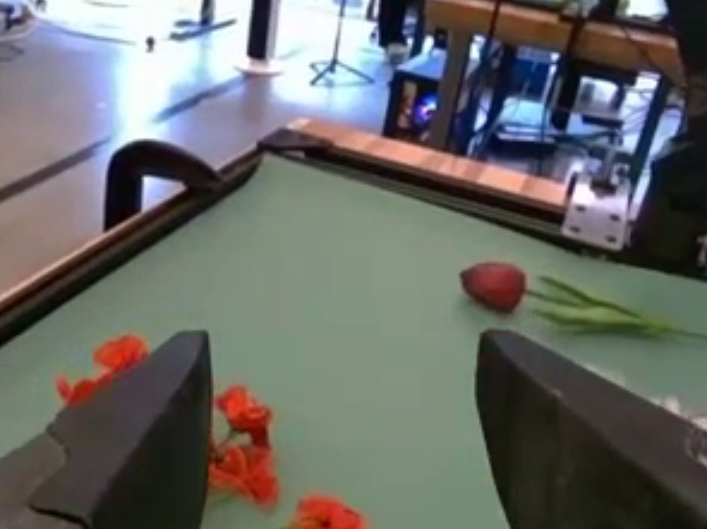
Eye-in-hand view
The distance from the camera to the spot at 286,479 is 399 millimetres.
Measured from the camera, the closer of the spot at 341,448 and the spot at 214,144 is the spot at 341,448.
The spot at 578,15 is at a depth of 1845 millimetres.
Seen from the camera, the spot at 473,278 lies at a depth of 583 millimetres.
The picture puts the spot at 10,302 at a depth of 462 millimetres.
The camera sees the spot at 89,372 at a depth of 443 millimetres.
The spot at 286,479 lies at a distance from the spot at 341,448 of about 42 millimetres.
